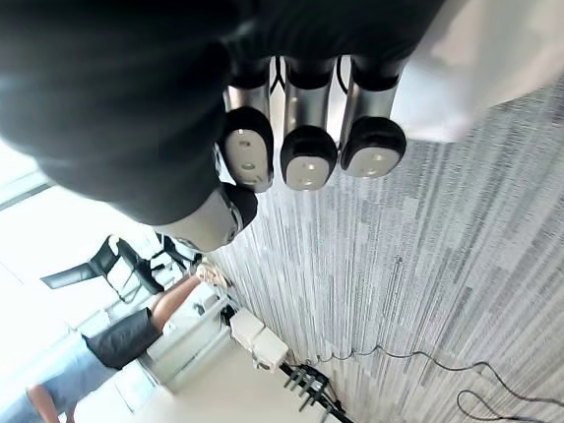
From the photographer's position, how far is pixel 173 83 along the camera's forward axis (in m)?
0.065

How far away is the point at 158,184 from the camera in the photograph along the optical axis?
0.276 ft

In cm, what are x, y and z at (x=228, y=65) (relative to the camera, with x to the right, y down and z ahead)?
(-1.3, -3.7, 7.5)

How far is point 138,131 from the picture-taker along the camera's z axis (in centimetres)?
6.8

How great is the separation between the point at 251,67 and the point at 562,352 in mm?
1218

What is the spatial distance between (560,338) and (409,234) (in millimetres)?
489

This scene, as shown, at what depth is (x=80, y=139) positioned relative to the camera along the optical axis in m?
0.064

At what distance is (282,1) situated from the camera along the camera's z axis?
0.066 meters

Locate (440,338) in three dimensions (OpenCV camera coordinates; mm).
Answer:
(643, 519, 1206)

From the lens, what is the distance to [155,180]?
8.2cm

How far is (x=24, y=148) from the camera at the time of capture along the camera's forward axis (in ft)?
0.212

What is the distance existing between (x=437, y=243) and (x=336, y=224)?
1.339ft

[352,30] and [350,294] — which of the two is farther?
[350,294]

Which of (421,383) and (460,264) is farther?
(421,383)

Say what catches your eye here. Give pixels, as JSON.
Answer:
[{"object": "black power strip", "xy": [309, 379]}, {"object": "person", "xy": [117, 349]}]

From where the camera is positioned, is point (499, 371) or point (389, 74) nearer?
point (389, 74)

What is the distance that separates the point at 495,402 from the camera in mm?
1193

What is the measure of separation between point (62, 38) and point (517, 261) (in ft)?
3.278
